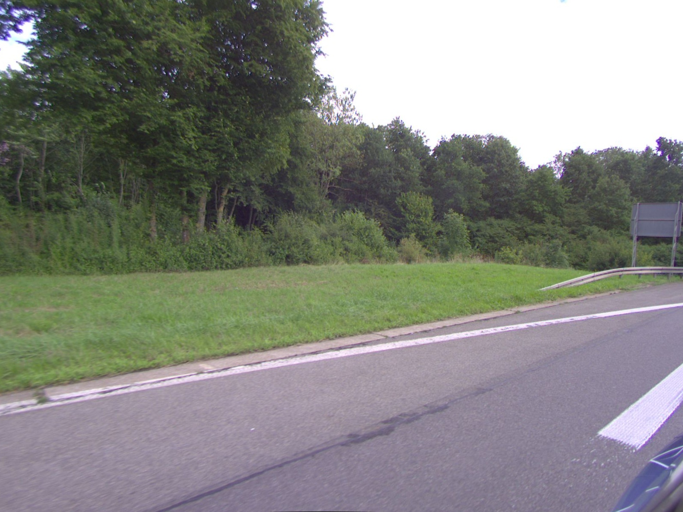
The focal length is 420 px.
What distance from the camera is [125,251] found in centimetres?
1443

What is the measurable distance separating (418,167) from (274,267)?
41.9 metres

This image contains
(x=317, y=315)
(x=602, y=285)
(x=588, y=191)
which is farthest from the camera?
(x=588, y=191)

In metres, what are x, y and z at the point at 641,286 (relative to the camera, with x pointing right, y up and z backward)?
(12.80, -1.23, -18.68)

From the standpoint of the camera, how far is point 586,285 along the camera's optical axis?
625 inches

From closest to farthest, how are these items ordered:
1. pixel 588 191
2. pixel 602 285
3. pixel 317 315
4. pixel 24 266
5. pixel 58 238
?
pixel 317 315, pixel 24 266, pixel 58 238, pixel 602 285, pixel 588 191

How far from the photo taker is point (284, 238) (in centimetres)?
1810

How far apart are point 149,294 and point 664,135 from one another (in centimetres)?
7429

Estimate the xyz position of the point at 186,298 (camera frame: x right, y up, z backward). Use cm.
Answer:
(-367, -97, -988)

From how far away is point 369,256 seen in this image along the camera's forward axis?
69.4 feet

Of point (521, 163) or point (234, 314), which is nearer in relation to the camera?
point (234, 314)

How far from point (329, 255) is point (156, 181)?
7.95 metres

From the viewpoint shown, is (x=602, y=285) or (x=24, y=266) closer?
(x=24, y=266)

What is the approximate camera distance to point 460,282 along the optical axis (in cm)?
1533

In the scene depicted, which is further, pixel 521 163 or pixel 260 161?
pixel 521 163

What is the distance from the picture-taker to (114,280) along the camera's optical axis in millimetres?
11675

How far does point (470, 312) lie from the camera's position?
32.7 feet

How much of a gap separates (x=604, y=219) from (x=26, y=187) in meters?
62.0

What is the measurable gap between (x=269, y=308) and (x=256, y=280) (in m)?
4.60

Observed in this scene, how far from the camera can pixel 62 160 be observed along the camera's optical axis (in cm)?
3032

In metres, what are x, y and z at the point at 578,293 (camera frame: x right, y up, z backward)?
(7.85, -1.19, -14.44)

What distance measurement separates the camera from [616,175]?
53.9 meters

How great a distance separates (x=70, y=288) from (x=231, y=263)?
666 centimetres
